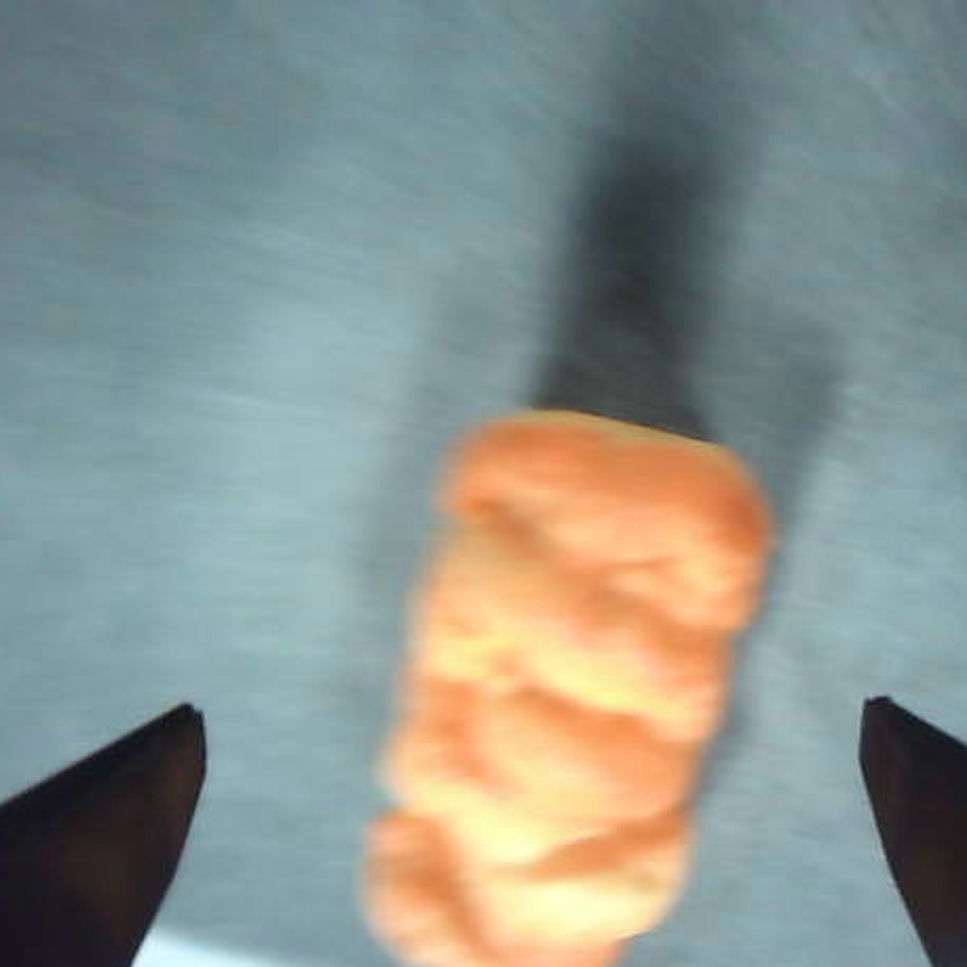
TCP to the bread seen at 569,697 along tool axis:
2.3 centimetres
